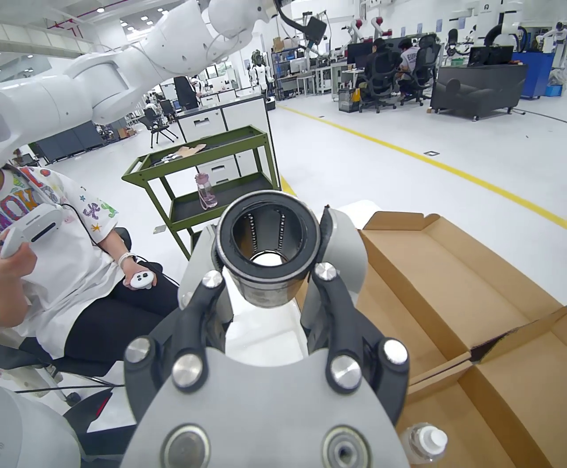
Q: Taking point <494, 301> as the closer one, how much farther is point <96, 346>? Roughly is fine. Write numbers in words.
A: Nineteen centimetres.
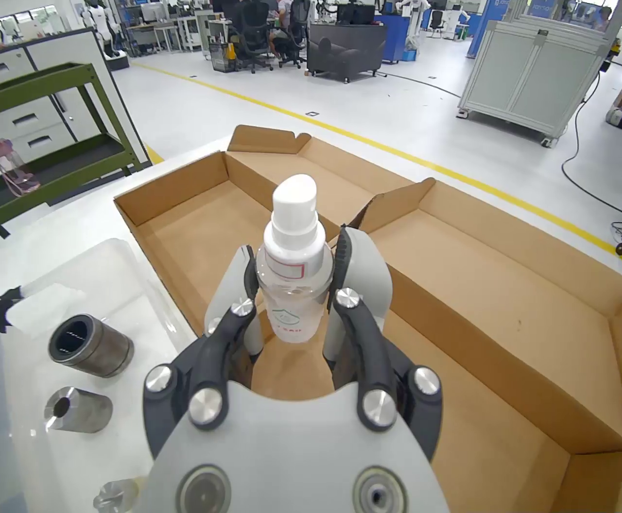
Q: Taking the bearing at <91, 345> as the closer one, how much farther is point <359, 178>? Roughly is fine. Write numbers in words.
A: Twenty-eight centimetres.
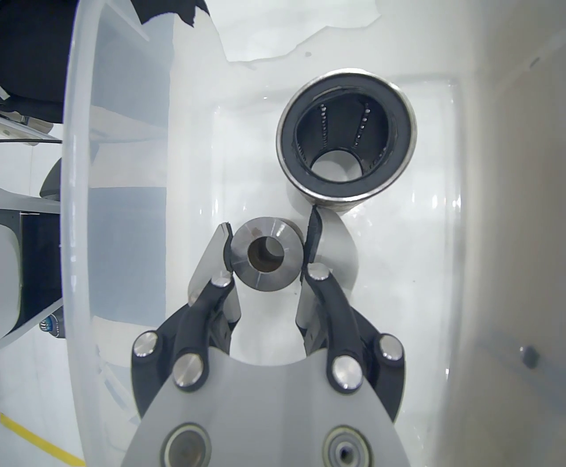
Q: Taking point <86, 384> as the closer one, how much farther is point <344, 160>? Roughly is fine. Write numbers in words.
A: Six centimetres.
